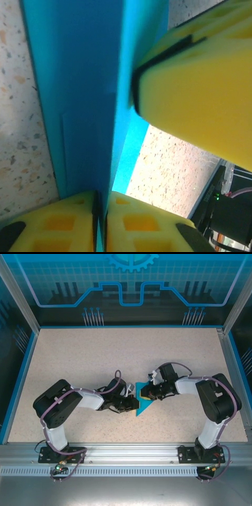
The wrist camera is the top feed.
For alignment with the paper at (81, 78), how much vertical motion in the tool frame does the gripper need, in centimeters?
Up: 5.7 centimeters.
